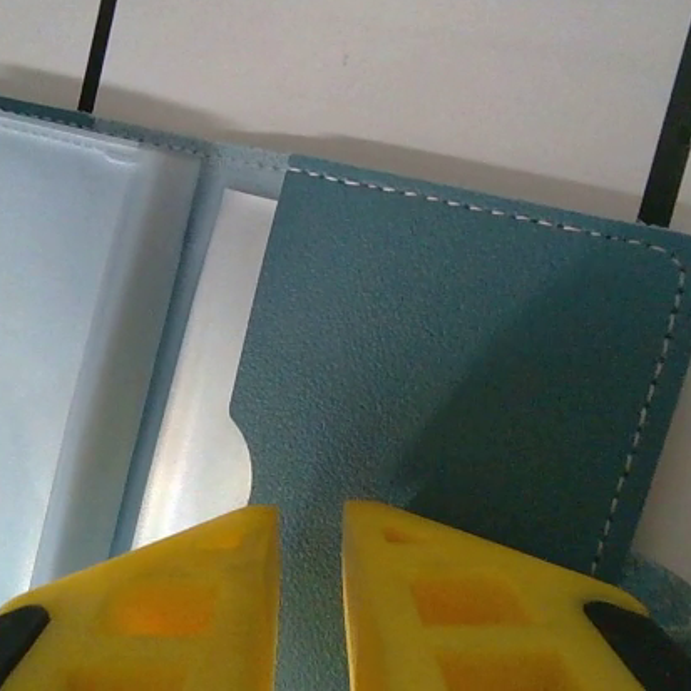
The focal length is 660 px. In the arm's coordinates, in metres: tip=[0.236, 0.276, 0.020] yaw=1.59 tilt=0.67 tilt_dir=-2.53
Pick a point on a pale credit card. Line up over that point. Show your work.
Pale credit card: pixel (199, 424)
Going straight down, the gripper lands at: (320, 533)
Gap right in the picture ≈ -0.021 m
Gap up in the picture ≈ 0.015 m
Picture right, in the arm's axes = (cos(yaw), sin(yaw)) = (cos(1.59), sin(1.59)) = (-0.019, 1.000)
Picture up, in the arm's axes = (-sin(yaw), cos(yaw)) = (-1.000, -0.019)
Move = gap right * picture right + gap up * picture up = -0.021 * (-0.019, 1.000) + 0.015 * (-1.000, -0.019) = (-0.015, -0.021) m
Target = tip + move = (0.236, 0.276) + (-0.015, -0.021) = (0.221, 0.255) m
Length of the move = sqrt((-0.015)^2 + (-0.021)^2) = 0.026 m
Lined up before moving (within 0.02 m)? 0.026 >= 0.02, so no
